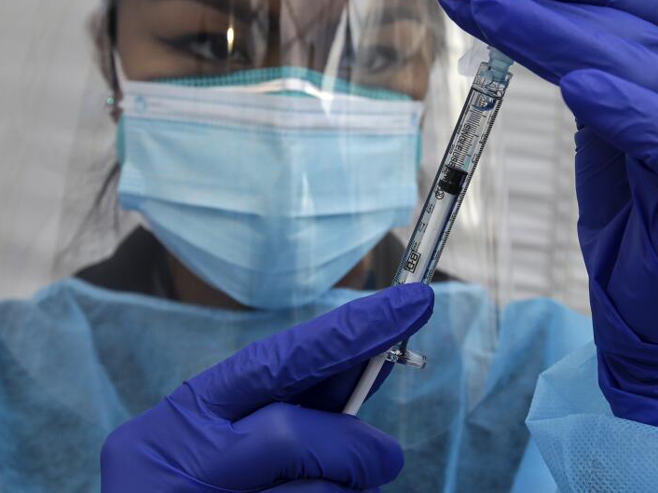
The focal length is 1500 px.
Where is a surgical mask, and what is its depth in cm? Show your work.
Position in the image: (268, 178)
Edges: (120, 162), (416, 191)
Apparent size = sqrt((416 - 120)^2 + (191 - 162)^2) = 297 px
Actual size: about 12.9 cm
Distance from the camera = focal length * actual size / apparent size = 1500 * 12.9 / 297 = 65.2 cm
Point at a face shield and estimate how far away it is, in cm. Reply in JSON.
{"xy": [243, 83], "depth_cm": 64.9}
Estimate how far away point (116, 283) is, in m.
0.70
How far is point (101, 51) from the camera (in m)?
0.70
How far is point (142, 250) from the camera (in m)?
0.70
